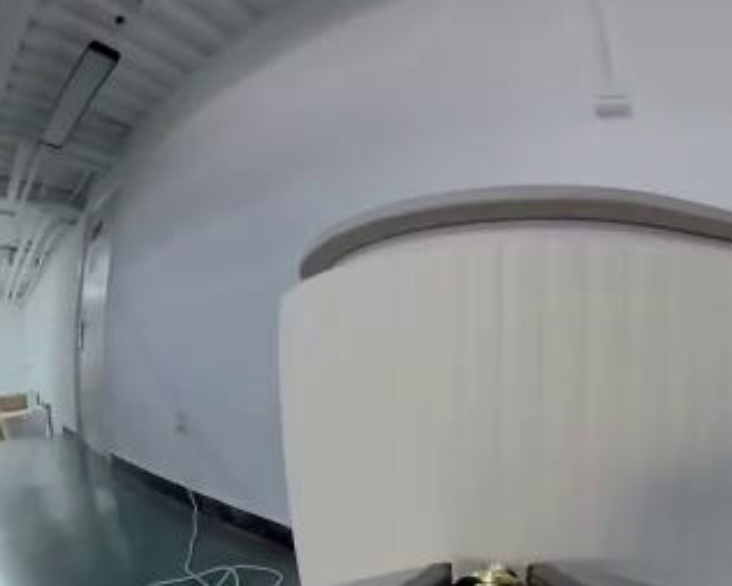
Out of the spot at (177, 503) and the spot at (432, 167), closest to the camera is the spot at (432, 167).
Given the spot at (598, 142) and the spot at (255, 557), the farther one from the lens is the spot at (255, 557).
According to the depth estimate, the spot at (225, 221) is 155.0 cm from the camera.
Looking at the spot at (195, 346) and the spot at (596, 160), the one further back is the spot at (195, 346).
